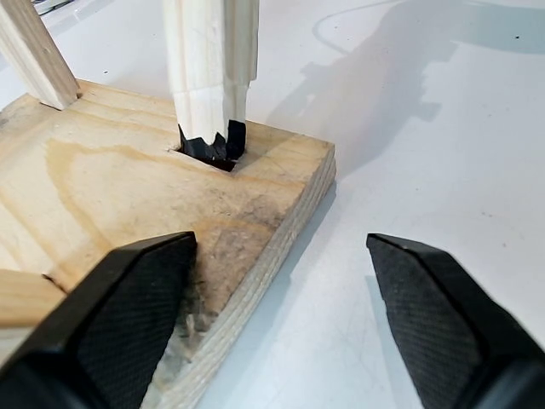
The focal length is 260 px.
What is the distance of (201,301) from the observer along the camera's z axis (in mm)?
85

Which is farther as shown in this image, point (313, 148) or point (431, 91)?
point (431, 91)

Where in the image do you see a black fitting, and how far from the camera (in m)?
(212,148), 0.128 m

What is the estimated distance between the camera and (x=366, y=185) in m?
0.140

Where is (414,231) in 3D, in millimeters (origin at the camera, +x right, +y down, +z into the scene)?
(64, 4, 122)

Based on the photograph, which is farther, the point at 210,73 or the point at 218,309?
the point at 210,73

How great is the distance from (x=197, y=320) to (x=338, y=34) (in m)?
0.257

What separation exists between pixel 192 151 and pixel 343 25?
0.208 meters

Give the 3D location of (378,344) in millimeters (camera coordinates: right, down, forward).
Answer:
(39, 47, 100)

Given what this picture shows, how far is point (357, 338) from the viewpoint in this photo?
102 mm

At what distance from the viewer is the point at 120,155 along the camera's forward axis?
0.130 metres

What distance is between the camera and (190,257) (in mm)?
92

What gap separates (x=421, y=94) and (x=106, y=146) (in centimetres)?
19.4

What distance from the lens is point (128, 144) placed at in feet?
0.438

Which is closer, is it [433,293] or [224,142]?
[433,293]

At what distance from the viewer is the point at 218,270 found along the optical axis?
0.090 m

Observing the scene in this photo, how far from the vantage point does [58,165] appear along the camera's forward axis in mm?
133

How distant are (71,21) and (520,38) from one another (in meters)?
0.530
